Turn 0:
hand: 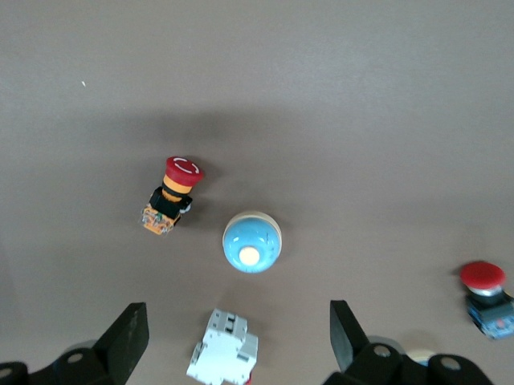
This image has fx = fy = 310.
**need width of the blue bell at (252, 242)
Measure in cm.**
6.1cm.

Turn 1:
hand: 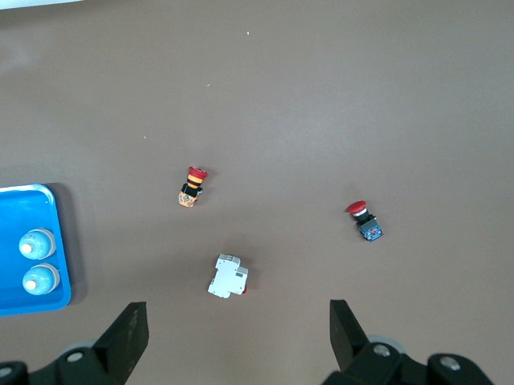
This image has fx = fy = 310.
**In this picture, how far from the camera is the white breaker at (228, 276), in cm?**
61.9cm.

